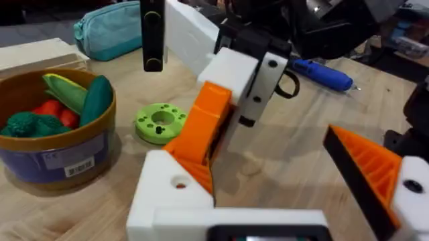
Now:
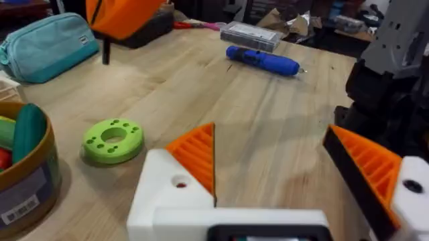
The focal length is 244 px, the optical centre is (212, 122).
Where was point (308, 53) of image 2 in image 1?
[363, 71]
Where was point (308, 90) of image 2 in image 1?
[358, 109]
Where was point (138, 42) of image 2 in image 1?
hidden
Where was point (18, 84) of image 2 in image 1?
[88, 58]
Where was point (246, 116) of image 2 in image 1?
[289, 123]
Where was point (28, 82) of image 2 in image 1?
[93, 58]
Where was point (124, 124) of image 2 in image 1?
[172, 110]
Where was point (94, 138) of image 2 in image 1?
[145, 118]
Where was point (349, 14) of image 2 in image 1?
[414, 37]
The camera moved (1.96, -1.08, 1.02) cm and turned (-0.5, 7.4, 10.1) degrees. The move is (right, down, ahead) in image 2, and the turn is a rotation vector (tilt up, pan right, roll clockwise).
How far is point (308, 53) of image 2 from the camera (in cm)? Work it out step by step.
Same point in image 1: (363, 71)
Lens distortion: small
Corrected for the turn = (363, 71) rotated by (0.5, -7.4, -10.1) degrees = (312, 51)
Shift in x = 312 - 308 = 4 px, too small to triangulate
Estimated depth ≈ 81.4 cm
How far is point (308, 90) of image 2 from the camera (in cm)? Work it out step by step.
Same point in image 1: (358, 109)
Lens distortion: small
Corrected for the turn = (358, 109) rotated by (0.5, -7.4, -10.1) degrees = (314, 87)
Shift in x = 314 - 308 = 6 px, too small to triangulate
Estimated depth ≈ 60.6 cm
